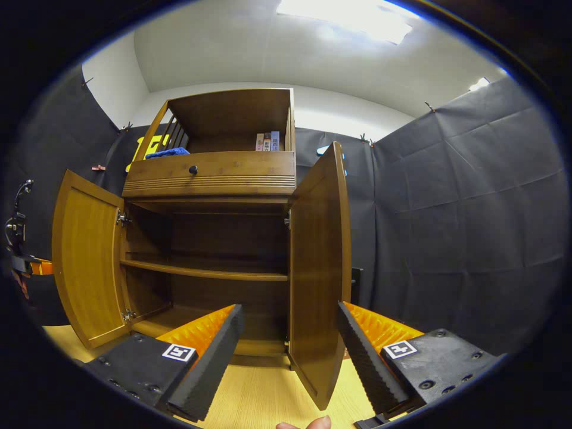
[request] Depth estimate for the brown wooden shoe cabinet located at (208, 178), please.
[reply] That's 506 millimetres.
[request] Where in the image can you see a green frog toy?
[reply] I can't find the green frog toy in this picture.
